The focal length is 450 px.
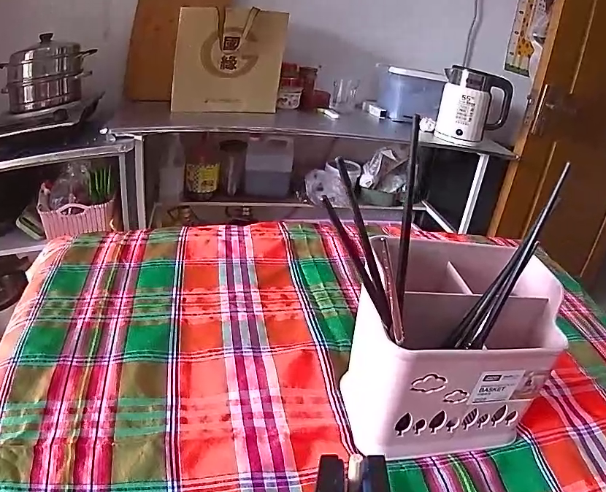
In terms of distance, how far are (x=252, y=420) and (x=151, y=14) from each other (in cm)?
141.6

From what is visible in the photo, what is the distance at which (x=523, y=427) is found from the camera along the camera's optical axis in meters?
0.343

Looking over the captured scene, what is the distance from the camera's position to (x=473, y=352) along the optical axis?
0.267 metres

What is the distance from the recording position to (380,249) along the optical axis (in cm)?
32.7

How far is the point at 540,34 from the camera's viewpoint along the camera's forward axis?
1235 millimetres

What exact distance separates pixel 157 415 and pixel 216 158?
1.256m

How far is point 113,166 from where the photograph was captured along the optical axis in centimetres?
116.1

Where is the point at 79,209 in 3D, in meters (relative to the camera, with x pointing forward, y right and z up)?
(1.110, -0.600, 0.128)

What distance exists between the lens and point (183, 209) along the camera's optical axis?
5.067ft

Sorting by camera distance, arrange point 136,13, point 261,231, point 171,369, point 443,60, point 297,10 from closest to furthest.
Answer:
point 171,369 → point 261,231 → point 136,13 → point 297,10 → point 443,60

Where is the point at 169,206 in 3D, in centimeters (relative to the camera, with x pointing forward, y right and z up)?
(149.1, -45.3, 14.7)

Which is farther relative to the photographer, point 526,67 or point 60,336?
point 526,67

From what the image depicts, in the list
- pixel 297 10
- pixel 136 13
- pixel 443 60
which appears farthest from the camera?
pixel 443 60

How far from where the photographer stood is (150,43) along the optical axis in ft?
4.367

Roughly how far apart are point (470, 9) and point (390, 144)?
0.694m

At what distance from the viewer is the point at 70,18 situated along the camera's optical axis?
1243 millimetres

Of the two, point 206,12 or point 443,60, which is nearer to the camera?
point 206,12

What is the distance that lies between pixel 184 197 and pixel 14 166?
24.56 inches

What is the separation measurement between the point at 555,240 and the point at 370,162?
799mm

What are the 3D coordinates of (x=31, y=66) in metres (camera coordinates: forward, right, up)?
(1.027, -0.760, 0.552)

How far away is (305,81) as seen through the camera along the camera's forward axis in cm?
149.7

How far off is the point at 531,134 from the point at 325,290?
1.146 m

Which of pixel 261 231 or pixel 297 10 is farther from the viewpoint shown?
pixel 297 10
